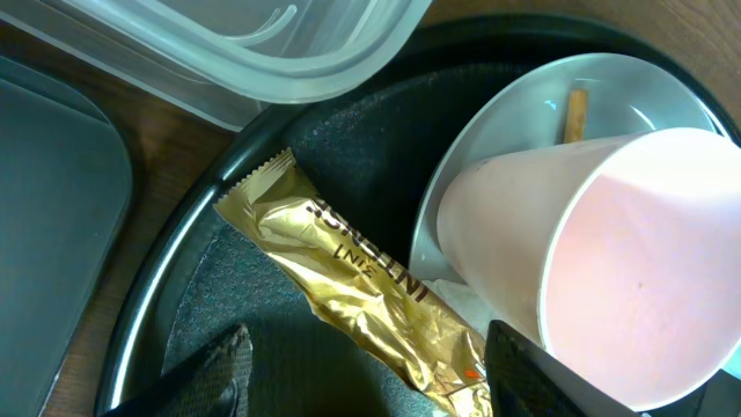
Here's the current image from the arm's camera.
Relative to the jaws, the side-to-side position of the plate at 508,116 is 63 millimetres to the right.
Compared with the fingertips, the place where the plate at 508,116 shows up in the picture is higher.
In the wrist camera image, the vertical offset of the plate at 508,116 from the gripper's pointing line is 35 millimetres up.
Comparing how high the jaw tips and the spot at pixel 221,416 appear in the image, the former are higher.
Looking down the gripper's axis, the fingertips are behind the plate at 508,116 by 100 millimetres.
